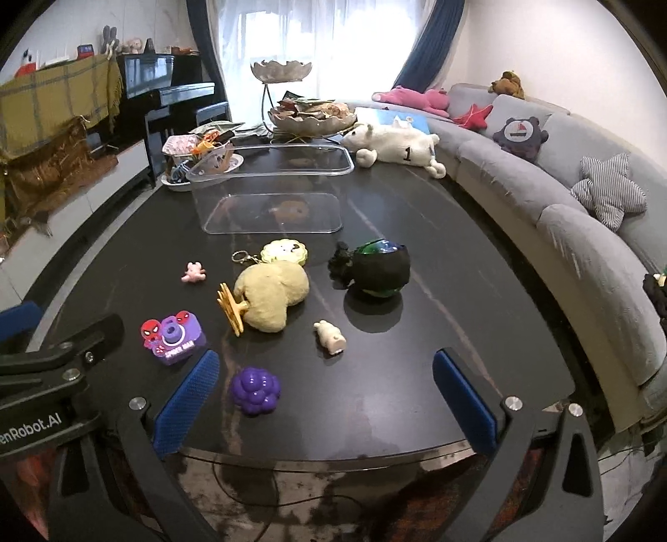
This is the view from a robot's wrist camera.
| point (540, 293) depth estimate (centimeters) | 81.3 |
| closer one (point (474, 332), point (472, 203)) | point (474, 332) |
| lens-to-point (126, 171) distance (centimeters) | 116.8 |
| measured distance point (154, 176) to point (379, 392) (centimeters) | 205.4 |
